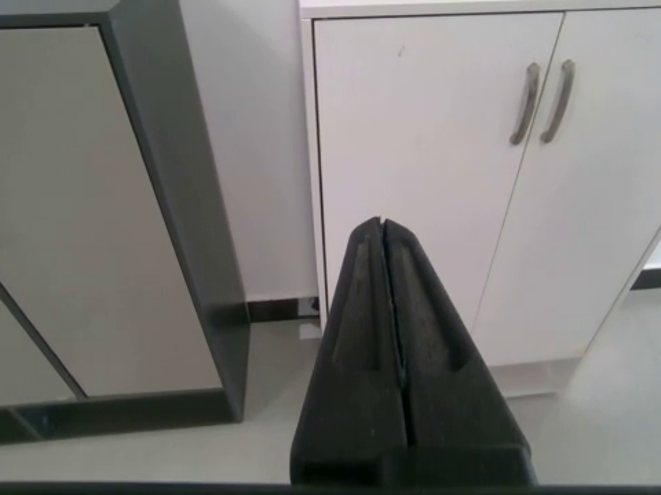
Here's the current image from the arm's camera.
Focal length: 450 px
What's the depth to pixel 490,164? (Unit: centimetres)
~50.1 cm
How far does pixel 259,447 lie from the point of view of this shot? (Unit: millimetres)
~846 mm
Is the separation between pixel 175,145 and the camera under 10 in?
No
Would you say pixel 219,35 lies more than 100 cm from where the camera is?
No
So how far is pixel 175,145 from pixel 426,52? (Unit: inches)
~12.1 in
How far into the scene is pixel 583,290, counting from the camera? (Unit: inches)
~26.5 in
